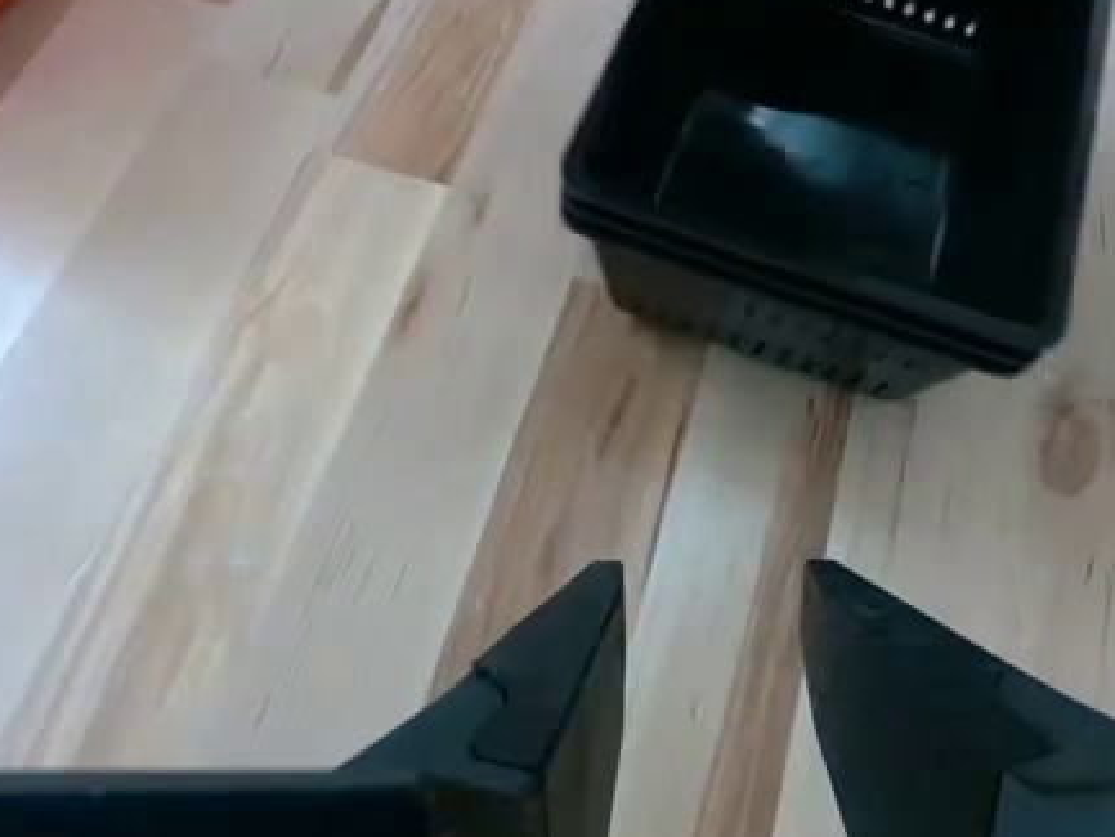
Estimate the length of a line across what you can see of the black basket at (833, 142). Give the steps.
True size ~ 12.3 cm
Edges: (565, 191), (1082, 191)
Size in the image = 1082 - 565 = 517 px
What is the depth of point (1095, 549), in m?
0.23
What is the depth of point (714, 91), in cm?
27.7
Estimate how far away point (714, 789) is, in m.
0.20
